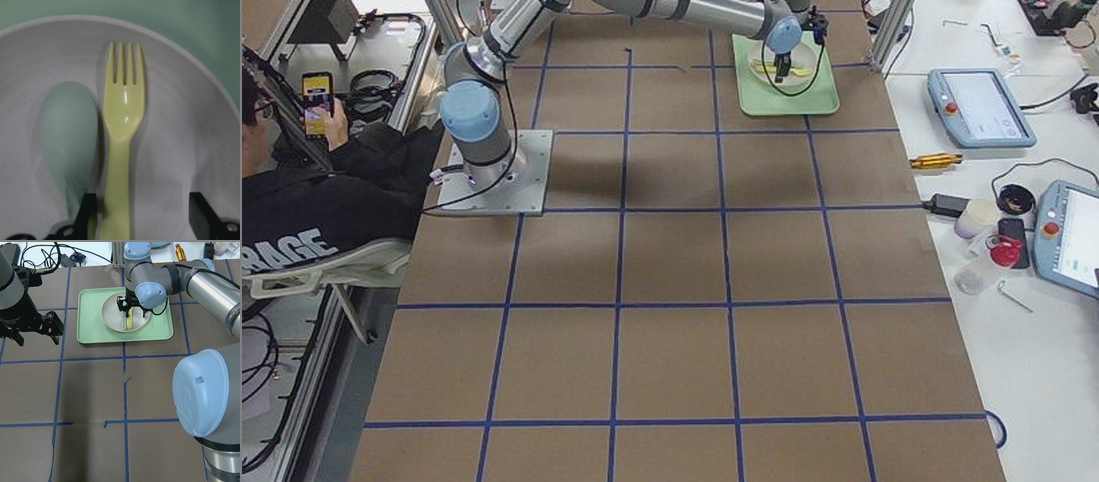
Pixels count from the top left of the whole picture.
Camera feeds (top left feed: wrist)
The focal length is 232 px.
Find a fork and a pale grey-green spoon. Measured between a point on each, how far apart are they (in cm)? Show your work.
Fork: at (123, 130), depth ≈ 14.2 cm
Pale grey-green spoon: at (69, 135), depth ≈ 13.9 cm
Gap in the image plane ≈ 3.2 cm
Depth gap = 14.2 - 13.9 = 0.3 cm
Total distance = √(gap in the image plane² + depth gap²) = √(3.2² + 0.3²) = 3.2 cm
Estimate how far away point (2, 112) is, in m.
0.144
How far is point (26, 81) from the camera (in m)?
0.140
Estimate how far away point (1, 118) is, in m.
0.145
